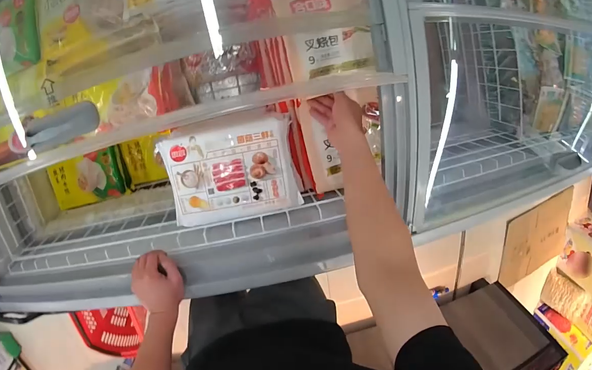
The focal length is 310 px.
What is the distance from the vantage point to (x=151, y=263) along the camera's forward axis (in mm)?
480

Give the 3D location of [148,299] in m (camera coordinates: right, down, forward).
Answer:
(-0.242, 0.193, 0.457)

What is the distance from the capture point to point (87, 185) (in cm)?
83.8

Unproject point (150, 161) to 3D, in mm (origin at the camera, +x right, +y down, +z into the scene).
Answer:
(-476, -77, 947)

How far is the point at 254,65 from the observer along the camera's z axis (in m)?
0.91

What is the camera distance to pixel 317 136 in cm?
62.2

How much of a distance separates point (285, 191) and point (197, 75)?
525 millimetres

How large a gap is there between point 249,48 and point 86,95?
19.30 inches

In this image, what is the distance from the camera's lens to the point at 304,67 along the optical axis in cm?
54.2

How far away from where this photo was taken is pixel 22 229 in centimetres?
63.5

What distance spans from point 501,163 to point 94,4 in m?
0.95

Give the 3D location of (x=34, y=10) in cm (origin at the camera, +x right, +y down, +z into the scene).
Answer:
(-56.7, -39.8, 42.6)

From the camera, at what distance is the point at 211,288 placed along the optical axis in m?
0.54

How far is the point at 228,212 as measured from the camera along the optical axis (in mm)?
585

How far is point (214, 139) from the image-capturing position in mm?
548

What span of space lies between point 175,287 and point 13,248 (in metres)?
0.57
